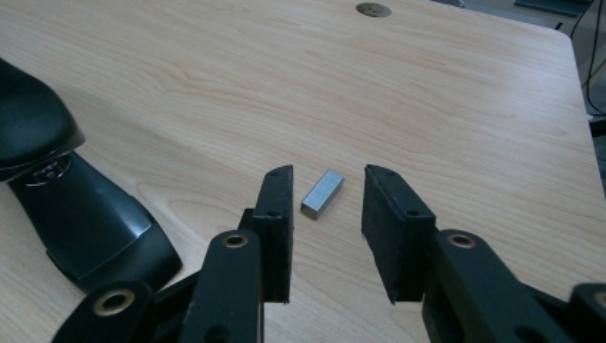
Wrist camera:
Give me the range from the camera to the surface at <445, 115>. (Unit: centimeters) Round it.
Maybe 28 cm.
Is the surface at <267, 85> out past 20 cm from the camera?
Yes
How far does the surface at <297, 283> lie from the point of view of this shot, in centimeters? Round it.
I'd say 17 cm.
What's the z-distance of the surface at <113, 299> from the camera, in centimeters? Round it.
About 6 cm.
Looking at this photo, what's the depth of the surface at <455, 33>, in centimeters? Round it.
Maybe 39 cm.
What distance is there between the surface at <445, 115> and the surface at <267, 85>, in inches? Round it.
Somewhere around 6 in.
